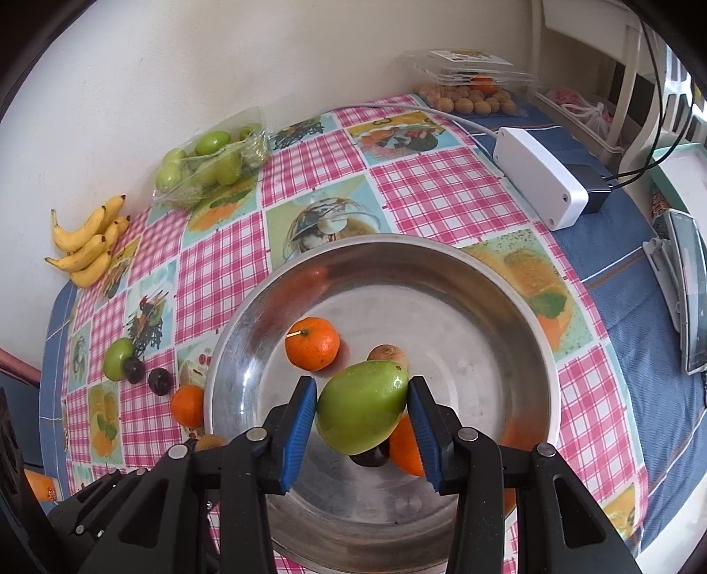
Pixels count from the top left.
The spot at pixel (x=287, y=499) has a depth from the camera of 0.16 m.
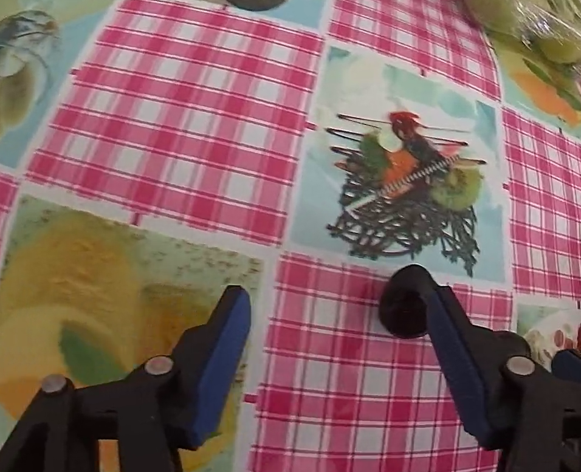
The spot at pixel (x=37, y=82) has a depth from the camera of 0.15 m.
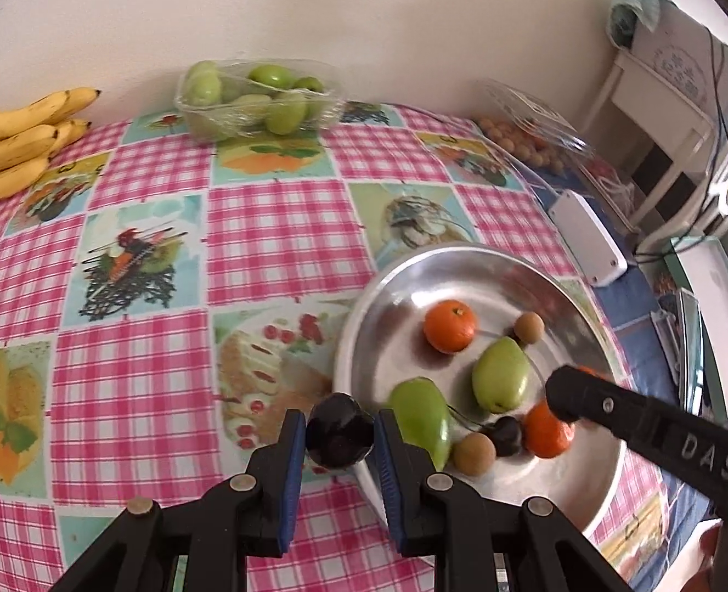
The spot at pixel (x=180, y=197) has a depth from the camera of 0.26 m.
